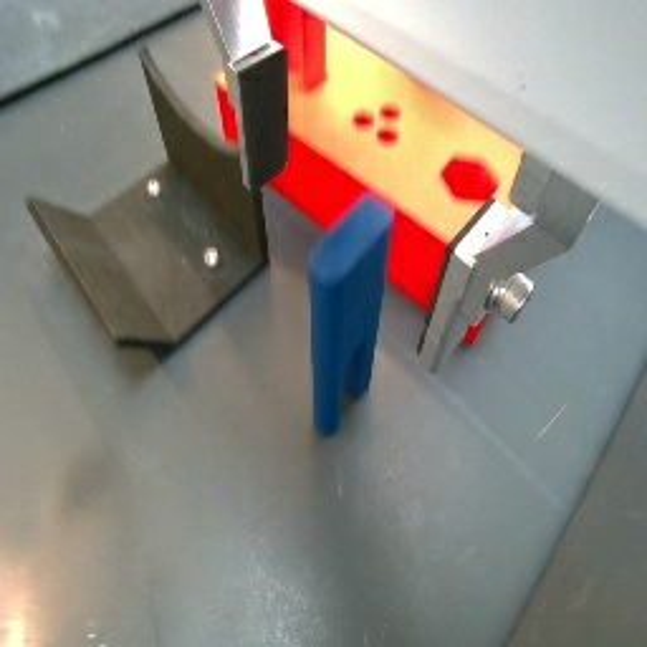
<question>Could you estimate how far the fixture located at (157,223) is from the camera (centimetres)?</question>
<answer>28.8 cm</answer>
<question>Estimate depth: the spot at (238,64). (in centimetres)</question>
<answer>13.8 cm</answer>
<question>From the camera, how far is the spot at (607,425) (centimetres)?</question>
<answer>22.3 cm</answer>
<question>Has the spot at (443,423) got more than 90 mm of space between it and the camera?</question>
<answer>yes</answer>
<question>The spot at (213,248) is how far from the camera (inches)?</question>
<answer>10.9 in</answer>
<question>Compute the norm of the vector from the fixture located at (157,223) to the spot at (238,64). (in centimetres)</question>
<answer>17.5 cm</answer>
